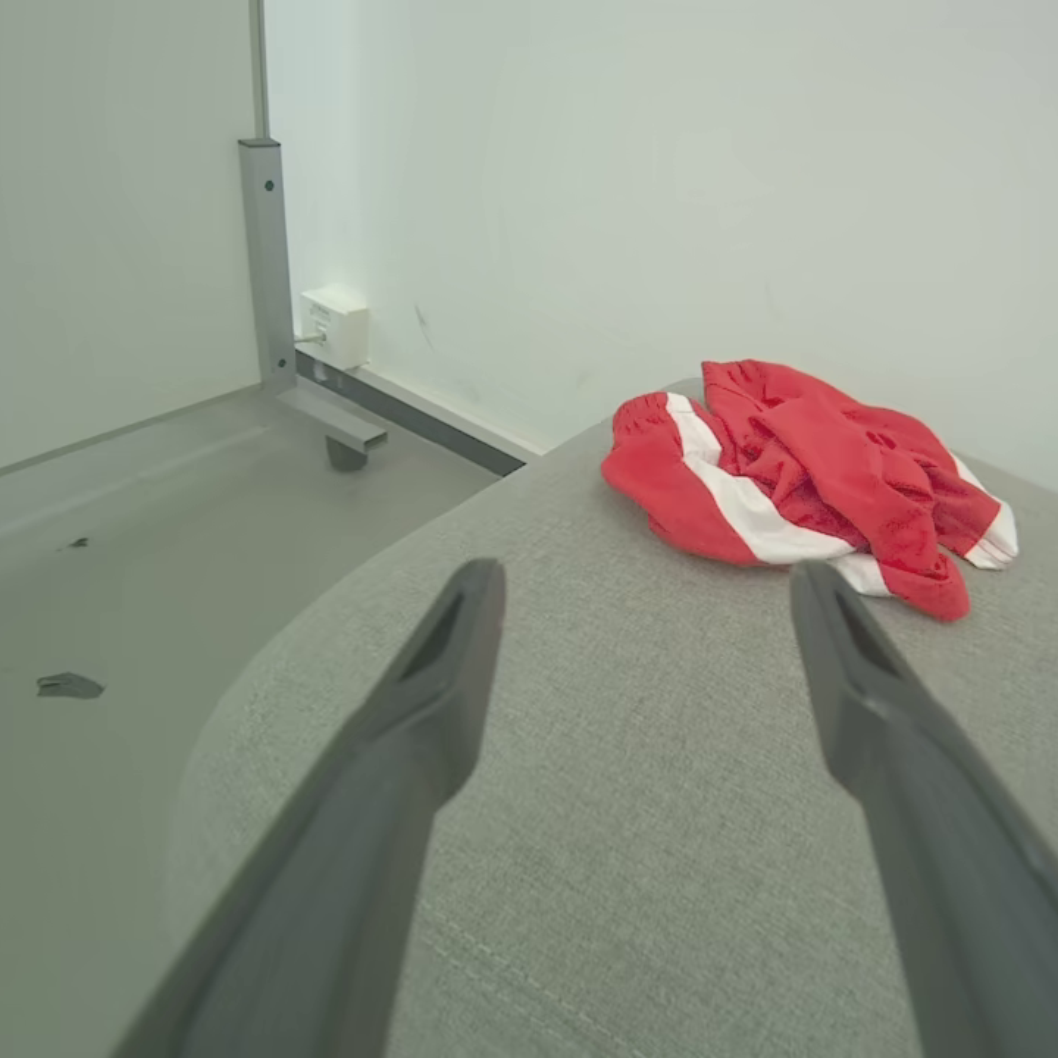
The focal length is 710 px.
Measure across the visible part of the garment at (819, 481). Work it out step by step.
Actual size: about 22.7 cm
Edges: (613, 426), (1016, 534)
Size in the image = sqrt((1016 - 613)^2 + (534 - 426)^2) = 417 px
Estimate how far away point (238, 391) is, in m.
0.878
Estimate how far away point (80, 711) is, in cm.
56.3
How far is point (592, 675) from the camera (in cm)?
29.0
